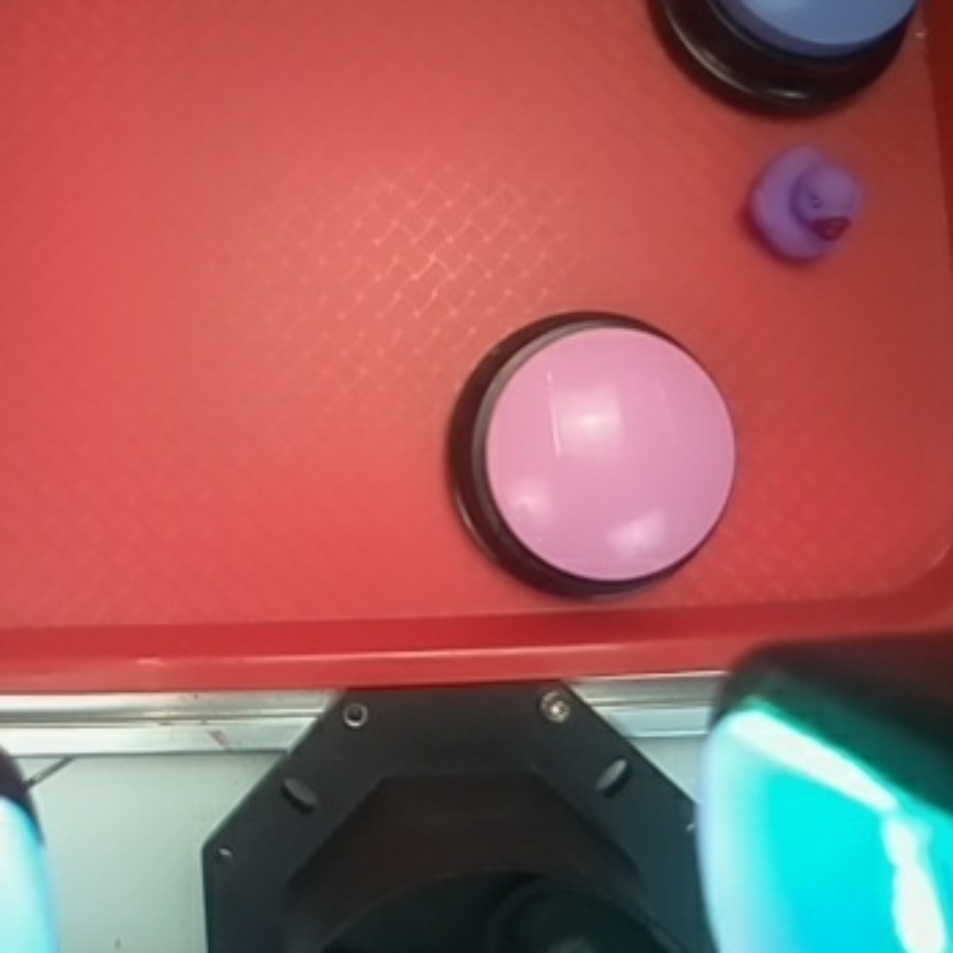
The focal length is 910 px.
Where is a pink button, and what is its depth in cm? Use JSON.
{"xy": [603, 453], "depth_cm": 25.2}
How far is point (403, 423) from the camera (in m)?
0.29
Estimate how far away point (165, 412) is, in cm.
28.5
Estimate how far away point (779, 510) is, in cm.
28.7
